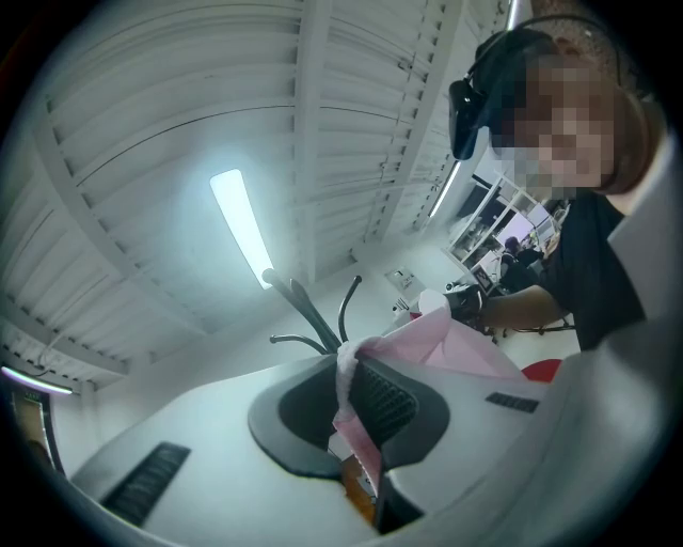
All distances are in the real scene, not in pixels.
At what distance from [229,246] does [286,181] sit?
81.9 centimetres

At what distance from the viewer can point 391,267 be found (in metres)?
2.629

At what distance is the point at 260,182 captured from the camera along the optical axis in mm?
1136

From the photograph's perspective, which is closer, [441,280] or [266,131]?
[266,131]

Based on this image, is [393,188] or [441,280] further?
[441,280]

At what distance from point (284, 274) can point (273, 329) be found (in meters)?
0.770

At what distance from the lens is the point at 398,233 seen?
319.9 centimetres

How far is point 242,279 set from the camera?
5.761 feet

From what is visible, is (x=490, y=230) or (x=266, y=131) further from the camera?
(x=490, y=230)

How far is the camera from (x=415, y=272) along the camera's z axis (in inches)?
104.27

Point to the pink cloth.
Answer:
[361, 442]

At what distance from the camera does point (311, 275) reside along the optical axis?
2314mm

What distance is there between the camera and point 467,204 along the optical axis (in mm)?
3396

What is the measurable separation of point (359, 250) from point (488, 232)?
2473mm

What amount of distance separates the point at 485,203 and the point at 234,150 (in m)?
3.529

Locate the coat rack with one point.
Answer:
(311, 315)

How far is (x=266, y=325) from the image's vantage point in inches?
78.56

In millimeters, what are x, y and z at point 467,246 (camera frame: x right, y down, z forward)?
(2758, -539, 2990)

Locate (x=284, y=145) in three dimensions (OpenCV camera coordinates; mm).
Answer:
(-447, -969, 1023)
